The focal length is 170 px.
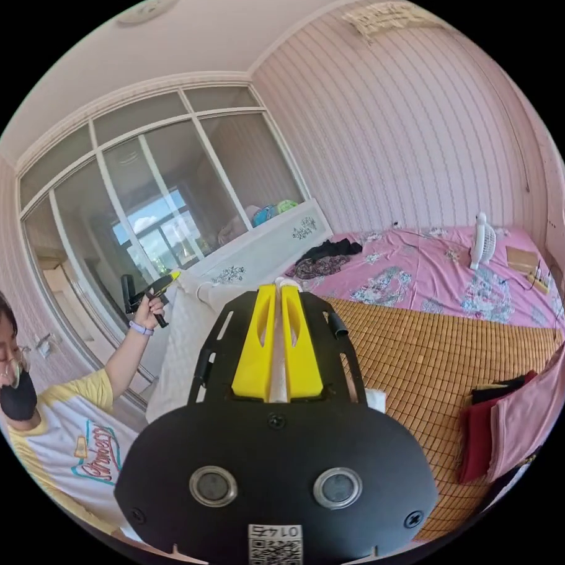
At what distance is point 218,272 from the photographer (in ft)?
4.586

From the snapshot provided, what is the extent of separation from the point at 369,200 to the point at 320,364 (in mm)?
2004

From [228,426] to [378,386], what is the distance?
0.668m

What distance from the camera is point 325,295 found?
110.5cm

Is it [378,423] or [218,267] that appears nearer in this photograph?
[378,423]

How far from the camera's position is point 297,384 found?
0.196ft

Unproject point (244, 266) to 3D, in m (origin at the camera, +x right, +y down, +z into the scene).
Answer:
(-0.339, -0.144, 1.529)

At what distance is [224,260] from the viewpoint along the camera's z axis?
142.5 centimetres

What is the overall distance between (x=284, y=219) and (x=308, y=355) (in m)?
1.826

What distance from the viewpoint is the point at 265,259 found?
1.645 meters

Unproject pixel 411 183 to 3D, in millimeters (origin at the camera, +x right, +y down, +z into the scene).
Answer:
(1194, -908, 1194)

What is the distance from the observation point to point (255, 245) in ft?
5.201

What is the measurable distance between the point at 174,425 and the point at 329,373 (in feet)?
0.195

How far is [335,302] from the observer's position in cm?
100.8

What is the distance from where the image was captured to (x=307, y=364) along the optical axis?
6.6 cm

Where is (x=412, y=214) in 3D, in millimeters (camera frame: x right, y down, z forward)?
(1276, -667, 1350)

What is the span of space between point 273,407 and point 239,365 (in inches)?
0.95

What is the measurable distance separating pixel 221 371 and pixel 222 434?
0.087 ft

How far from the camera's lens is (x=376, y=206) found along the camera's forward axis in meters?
1.588

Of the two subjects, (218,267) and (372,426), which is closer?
(372,426)
